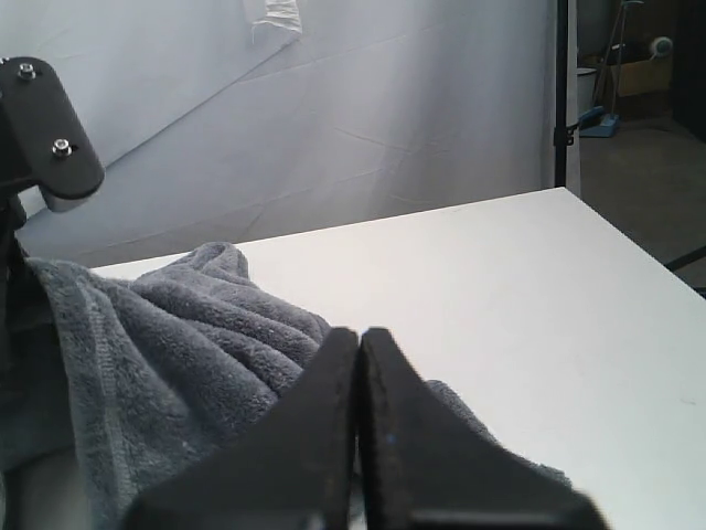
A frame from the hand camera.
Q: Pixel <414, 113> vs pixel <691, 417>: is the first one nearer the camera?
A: No
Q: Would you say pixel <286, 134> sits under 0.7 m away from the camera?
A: No
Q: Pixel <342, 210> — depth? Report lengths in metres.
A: Approximately 1.064 m.
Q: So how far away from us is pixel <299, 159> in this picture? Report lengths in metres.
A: That's 1.021 m.
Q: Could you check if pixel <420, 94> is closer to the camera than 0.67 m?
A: No
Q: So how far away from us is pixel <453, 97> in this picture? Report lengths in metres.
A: Roughly 1.011 m from the viewpoint.
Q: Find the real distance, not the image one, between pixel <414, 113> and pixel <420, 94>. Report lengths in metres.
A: ~0.035 m
